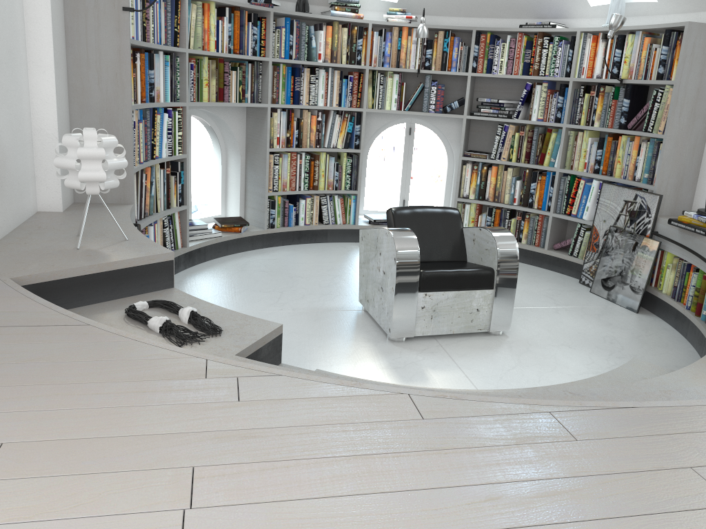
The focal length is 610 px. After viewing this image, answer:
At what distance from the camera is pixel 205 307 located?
262cm

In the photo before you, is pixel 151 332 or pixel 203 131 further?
pixel 203 131

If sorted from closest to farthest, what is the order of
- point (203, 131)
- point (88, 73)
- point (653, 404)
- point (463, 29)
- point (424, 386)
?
point (653, 404) < point (424, 386) < point (88, 73) < point (463, 29) < point (203, 131)

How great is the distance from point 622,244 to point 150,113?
358 centimetres

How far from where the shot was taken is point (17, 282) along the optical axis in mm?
2336

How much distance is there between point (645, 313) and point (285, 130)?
3289 mm

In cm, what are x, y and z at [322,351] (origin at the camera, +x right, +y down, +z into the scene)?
(-18, 60, 349)

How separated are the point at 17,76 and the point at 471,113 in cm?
380

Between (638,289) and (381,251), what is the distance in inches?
81.4

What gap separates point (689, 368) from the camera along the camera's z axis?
9.04 ft

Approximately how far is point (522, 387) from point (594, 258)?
2158 mm

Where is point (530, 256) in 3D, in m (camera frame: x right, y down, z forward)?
(1.62, 0.09, 5.57)

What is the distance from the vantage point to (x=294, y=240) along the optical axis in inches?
225

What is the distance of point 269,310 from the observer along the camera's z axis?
405 cm

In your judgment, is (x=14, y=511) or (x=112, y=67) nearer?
(x=14, y=511)

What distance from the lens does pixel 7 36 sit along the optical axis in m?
2.89

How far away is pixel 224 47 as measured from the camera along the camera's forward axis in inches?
189

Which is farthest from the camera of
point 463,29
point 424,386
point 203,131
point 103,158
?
point 203,131

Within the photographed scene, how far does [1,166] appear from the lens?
2.81 metres

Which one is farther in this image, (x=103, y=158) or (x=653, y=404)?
(x=103, y=158)

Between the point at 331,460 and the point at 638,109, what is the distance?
4458 millimetres

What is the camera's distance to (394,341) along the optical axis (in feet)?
12.1

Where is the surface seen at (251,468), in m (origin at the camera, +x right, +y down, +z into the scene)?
(-0.21, 0.47, 1.28)
